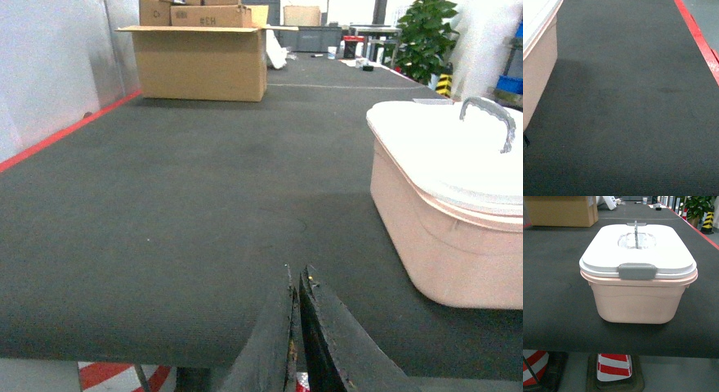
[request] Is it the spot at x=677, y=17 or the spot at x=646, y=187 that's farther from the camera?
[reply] spot at x=677, y=17
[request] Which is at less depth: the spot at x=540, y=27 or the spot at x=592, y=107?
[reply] spot at x=540, y=27
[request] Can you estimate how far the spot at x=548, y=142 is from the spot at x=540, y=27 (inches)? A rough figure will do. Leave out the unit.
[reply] 7
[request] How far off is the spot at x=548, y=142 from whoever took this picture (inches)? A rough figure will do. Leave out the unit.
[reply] 16
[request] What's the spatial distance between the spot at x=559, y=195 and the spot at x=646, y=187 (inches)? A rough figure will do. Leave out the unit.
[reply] 5
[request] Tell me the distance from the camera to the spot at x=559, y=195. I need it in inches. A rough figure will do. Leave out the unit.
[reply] 15
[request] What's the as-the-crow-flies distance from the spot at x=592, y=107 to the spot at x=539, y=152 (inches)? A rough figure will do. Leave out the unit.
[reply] 5
